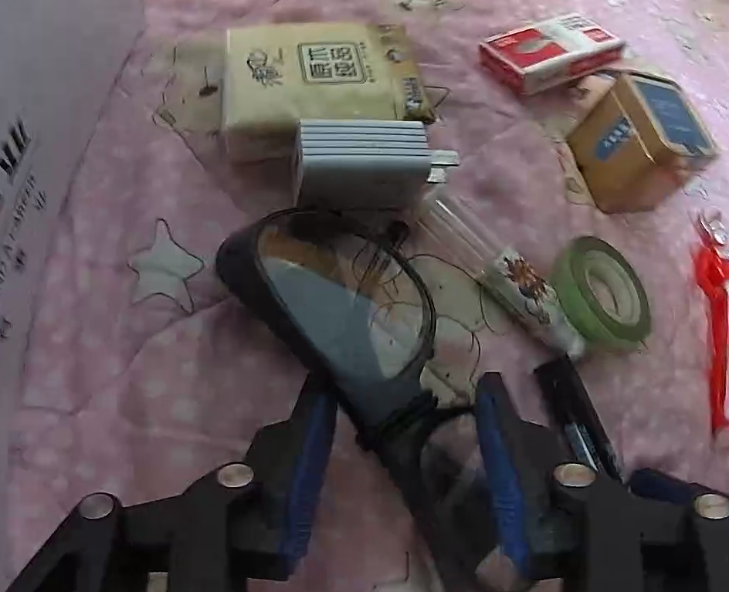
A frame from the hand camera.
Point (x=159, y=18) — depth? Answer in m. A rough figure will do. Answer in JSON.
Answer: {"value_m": 0.18}
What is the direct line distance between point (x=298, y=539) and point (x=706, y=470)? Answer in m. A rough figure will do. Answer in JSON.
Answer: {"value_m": 0.18}
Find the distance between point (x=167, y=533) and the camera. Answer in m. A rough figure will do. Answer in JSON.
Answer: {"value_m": 0.07}
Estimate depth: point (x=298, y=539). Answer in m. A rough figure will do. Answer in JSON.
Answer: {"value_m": 0.08}
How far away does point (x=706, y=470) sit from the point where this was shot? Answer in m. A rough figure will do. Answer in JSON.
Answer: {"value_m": 0.16}
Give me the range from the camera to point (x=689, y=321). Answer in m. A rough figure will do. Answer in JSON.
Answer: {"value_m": 0.18}
